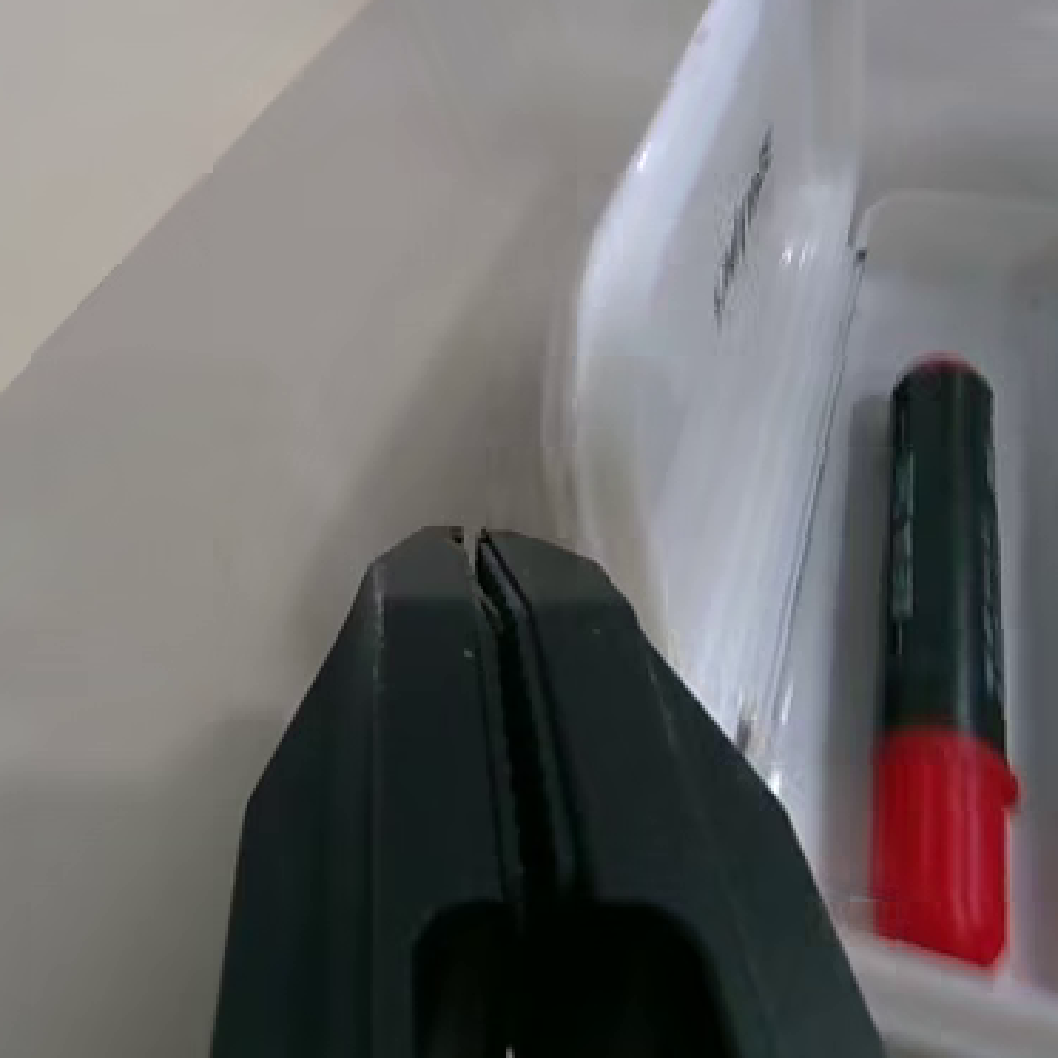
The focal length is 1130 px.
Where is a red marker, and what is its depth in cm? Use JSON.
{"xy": [948, 789], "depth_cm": 14.7}
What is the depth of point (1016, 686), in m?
0.168
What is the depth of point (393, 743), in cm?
6.4
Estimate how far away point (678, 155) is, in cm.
12.3
